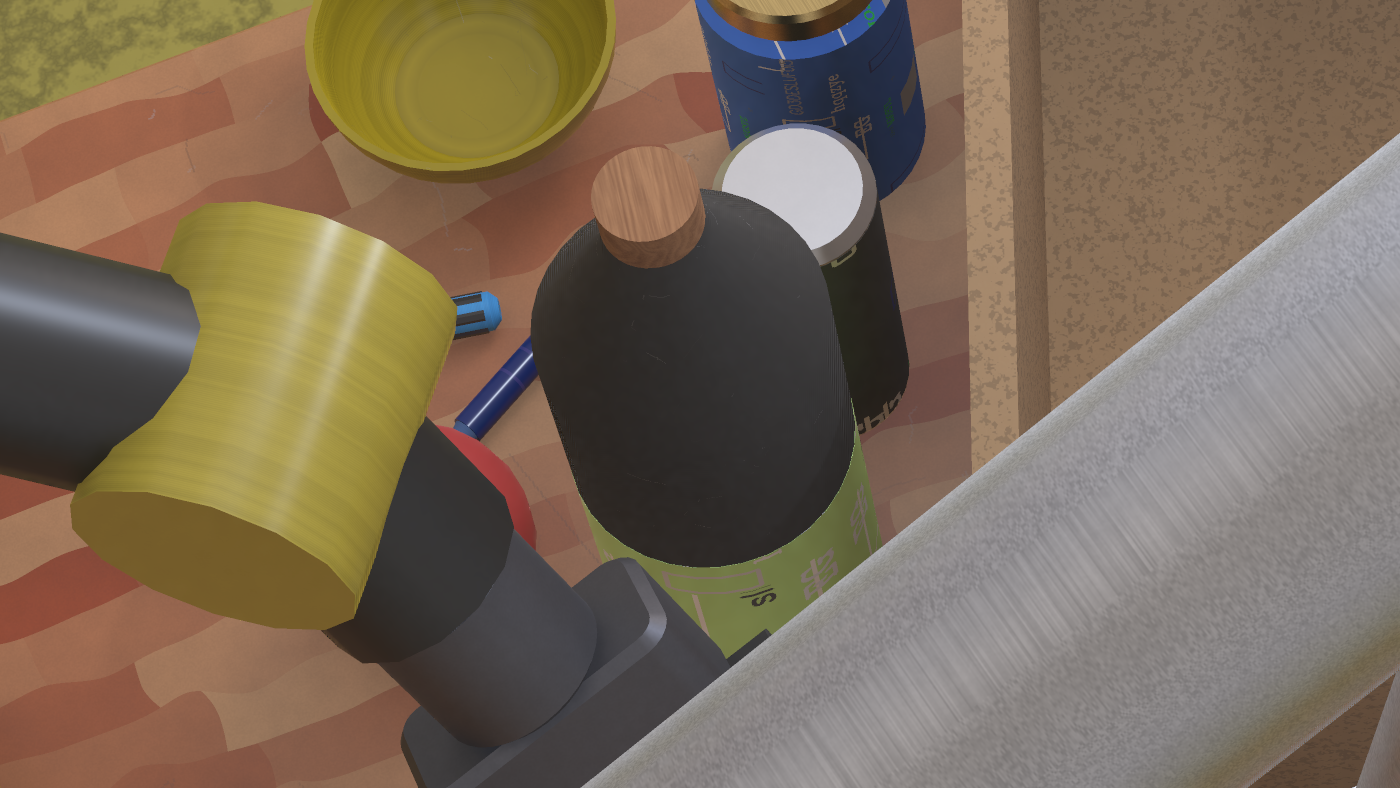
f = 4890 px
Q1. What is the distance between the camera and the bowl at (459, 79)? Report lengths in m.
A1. Roughly 1.73 m.

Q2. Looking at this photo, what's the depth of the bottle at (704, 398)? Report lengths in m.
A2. Roughly 1.39 m.

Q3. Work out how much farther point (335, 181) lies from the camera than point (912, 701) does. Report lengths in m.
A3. Roughly 0.80 m.

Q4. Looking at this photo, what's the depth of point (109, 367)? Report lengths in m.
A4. Roughly 1.23 m.

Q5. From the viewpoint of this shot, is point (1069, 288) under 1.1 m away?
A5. No.

